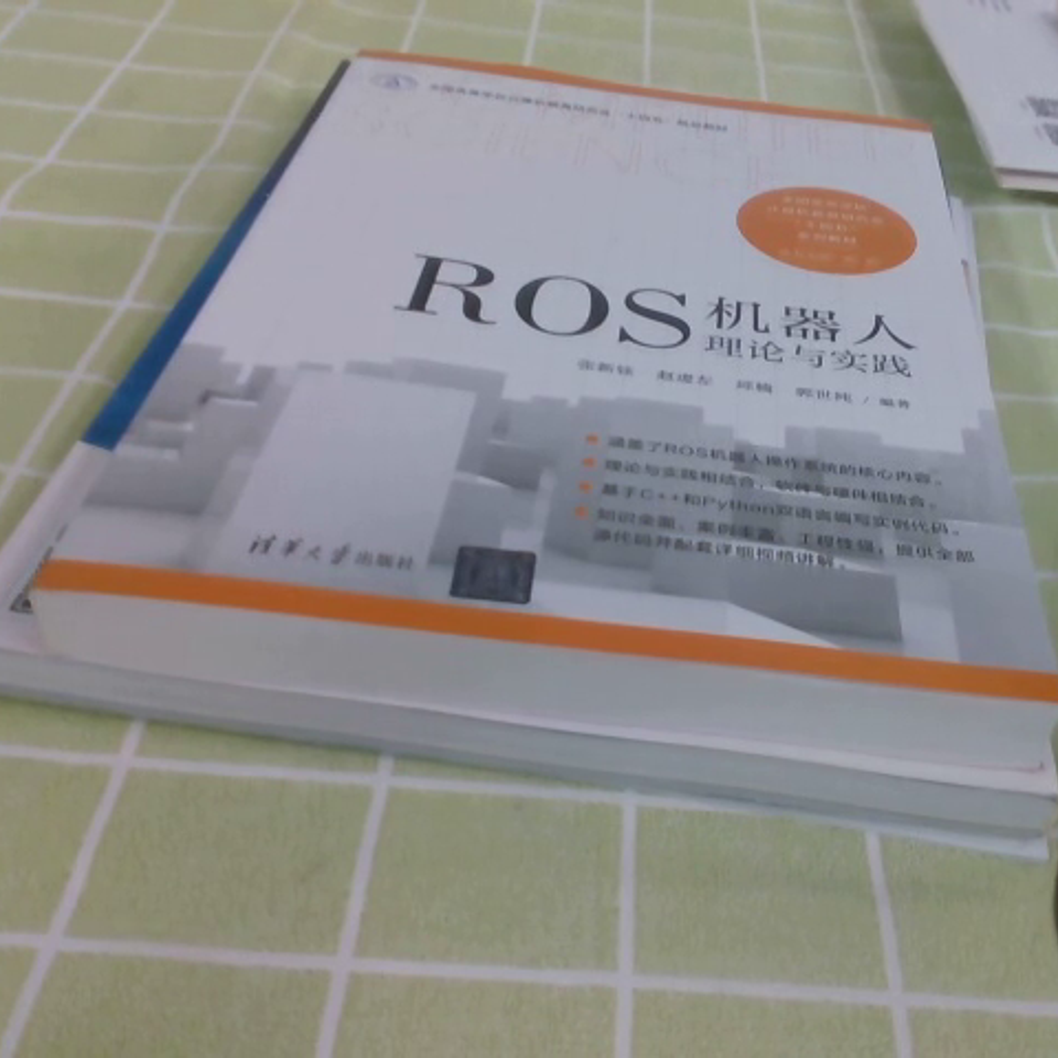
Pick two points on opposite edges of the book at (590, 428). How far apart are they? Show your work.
Real span ≈ 19.8 cm
Opposite edges: (140, 359), (1011, 493)
Apparent span = sqrt((1011 - 140)^2 + (493 - 359)^2) = 881 px
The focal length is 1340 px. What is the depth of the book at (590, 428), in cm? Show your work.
Distance from the camera = focal length * real span / apparent span = 1340 * 19.8 / 881 = 30.1 cm
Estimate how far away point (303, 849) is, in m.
0.243
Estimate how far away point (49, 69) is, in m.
0.486
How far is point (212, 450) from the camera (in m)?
0.280
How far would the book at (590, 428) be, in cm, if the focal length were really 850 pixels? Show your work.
Distance from the camera = focal length * real span / apparent span = 850 * 19.8 / 881 = 19.1 cm
